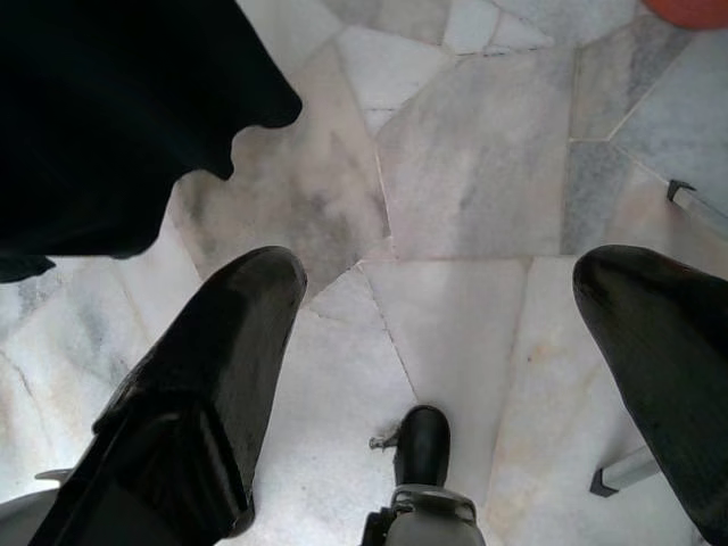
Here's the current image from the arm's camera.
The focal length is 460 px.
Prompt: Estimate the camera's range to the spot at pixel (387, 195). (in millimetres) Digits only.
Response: 674

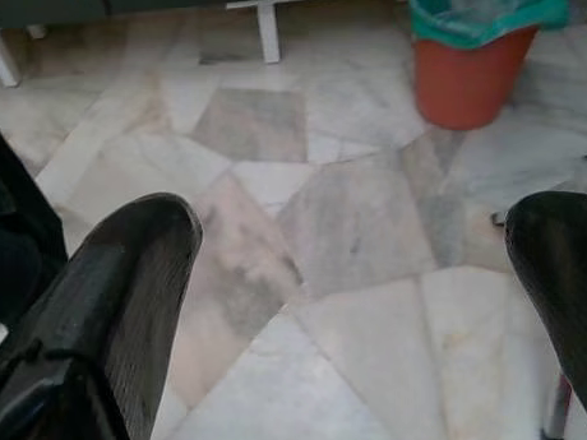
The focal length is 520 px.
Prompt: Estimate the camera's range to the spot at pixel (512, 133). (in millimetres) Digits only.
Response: 1117

